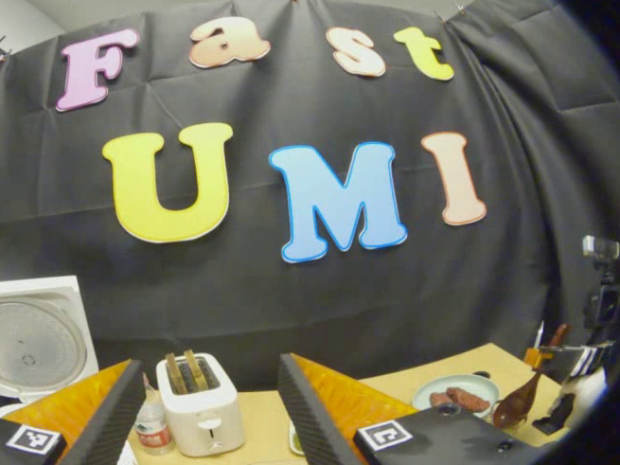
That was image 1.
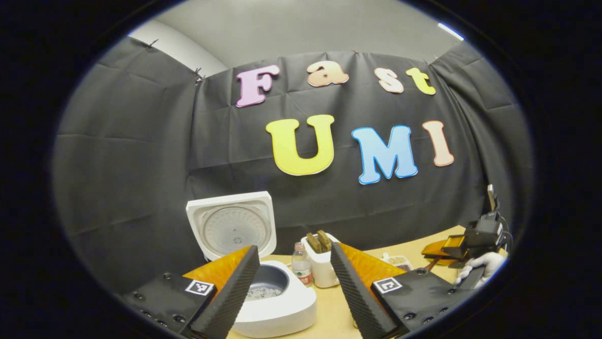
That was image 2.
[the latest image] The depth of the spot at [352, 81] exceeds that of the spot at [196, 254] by 0.159 m.
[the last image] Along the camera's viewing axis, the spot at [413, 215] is 0.725 m out.
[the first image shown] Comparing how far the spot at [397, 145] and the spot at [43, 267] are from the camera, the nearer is the spot at [43, 267].
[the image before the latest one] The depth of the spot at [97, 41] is 0.655 m.
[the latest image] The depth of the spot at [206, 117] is 0.867 m.
